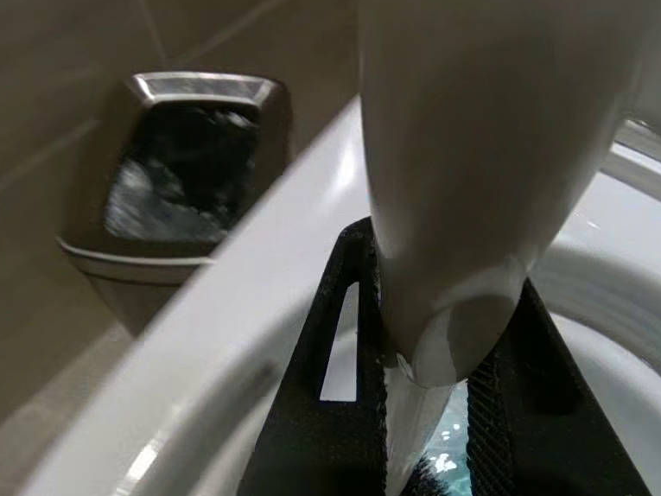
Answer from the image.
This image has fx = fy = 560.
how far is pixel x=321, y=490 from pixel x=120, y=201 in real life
approx. 472 millimetres
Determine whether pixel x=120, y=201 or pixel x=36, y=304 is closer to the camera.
pixel x=120, y=201
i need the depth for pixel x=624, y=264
approx. 281 millimetres
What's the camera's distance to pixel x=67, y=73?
approx. 529 millimetres
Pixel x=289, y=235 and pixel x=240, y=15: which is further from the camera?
pixel x=240, y=15
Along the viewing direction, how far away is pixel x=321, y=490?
approx. 68 millimetres
